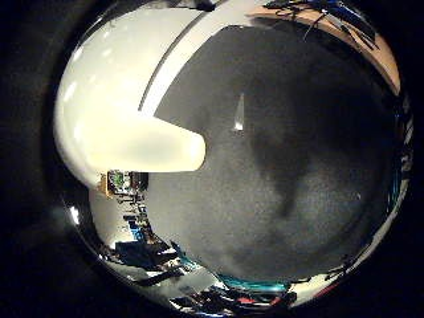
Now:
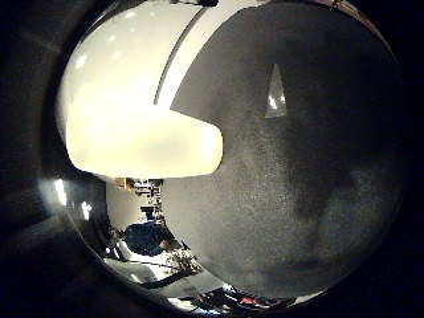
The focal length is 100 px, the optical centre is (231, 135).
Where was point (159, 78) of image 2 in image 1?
[146, 84]
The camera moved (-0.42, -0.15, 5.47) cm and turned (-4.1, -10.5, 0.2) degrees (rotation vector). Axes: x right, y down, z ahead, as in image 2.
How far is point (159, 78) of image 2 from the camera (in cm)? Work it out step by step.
In image 1: (146, 84)
Lens distortion: too large to triangulate
Depth ≈ 53.6 cm
